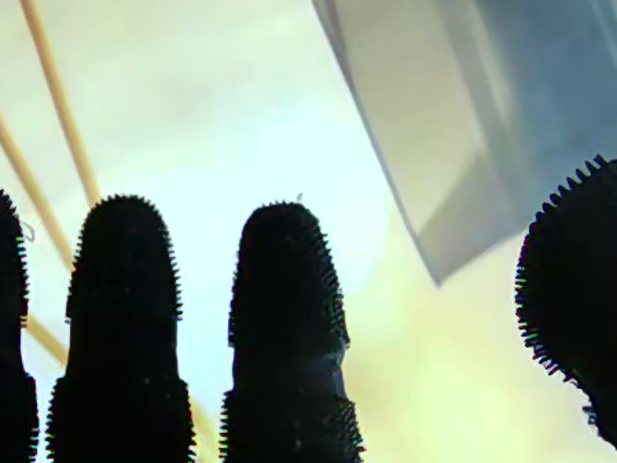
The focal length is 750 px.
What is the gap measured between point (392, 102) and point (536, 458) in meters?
0.377

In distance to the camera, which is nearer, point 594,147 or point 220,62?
point 220,62

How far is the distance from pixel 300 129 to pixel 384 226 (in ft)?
0.405

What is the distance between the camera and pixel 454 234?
0.772 metres

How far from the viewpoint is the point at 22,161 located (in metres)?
0.526

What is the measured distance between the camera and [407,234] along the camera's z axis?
0.740 m

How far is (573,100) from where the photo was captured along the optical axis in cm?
86.5

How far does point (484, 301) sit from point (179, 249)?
1.083 ft

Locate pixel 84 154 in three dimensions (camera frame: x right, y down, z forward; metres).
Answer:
(-0.169, -0.059, 0.554)

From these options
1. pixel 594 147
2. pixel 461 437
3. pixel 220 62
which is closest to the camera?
pixel 220 62

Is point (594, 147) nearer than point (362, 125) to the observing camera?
No

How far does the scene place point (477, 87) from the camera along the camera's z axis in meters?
0.788

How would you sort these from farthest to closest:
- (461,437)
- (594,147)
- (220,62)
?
(594,147) → (461,437) → (220,62)

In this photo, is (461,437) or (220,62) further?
(461,437)

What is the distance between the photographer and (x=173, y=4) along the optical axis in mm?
595

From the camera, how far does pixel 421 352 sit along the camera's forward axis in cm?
73.9

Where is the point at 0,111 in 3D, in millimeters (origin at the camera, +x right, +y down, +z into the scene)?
(-222, -88, 516)

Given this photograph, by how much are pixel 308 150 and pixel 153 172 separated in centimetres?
15.0

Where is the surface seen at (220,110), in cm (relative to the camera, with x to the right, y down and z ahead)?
(-7.3, -9.9, 62.2)

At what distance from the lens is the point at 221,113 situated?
0.624m

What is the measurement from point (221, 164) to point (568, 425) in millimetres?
463

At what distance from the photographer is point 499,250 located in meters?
0.805

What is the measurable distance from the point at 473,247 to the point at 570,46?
24.6 cm
